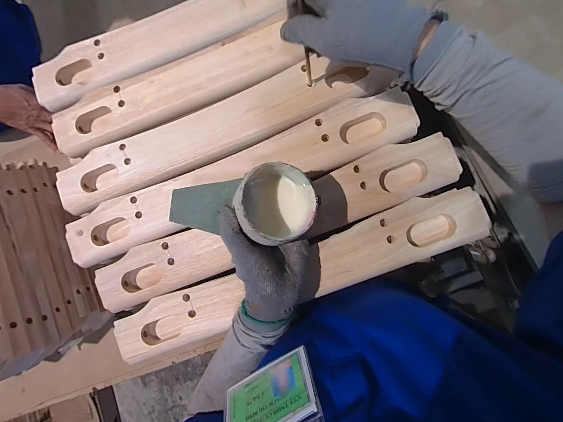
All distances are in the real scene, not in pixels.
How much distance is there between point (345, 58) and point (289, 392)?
0.988 feet

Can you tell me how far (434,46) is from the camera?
204 mm

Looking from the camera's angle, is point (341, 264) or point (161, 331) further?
point (161, 331)

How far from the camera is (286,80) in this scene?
0.35m

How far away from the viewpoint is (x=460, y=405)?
0.19 meters

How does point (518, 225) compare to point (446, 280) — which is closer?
point (518, 225)

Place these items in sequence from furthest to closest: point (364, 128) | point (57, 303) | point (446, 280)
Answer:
1. point (446, 280)
2. point (57, 303)
3. point (364, 128)

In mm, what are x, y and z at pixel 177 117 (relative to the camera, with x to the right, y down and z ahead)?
(-144, -130, 373)

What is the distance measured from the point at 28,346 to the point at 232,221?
1.094 feet

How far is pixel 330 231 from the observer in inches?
13.32

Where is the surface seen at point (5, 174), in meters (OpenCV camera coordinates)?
(-0.412, -0.054, 0.401)

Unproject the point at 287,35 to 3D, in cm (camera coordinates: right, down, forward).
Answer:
(0.5, -17.0, 26.1)

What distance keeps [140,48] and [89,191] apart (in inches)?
8.46

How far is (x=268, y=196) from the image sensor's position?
30.1cm

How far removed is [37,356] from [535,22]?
2.800ft

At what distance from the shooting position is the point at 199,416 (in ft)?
1.10

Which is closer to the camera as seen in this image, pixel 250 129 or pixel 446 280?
pixel 250 129

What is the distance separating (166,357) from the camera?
577 mm

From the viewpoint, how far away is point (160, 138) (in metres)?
0.37

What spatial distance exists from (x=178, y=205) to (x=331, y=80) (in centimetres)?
26.1

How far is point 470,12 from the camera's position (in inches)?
16.45

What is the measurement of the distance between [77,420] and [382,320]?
1.72 meters

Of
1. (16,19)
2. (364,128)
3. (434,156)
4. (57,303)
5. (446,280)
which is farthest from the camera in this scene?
(446,280)
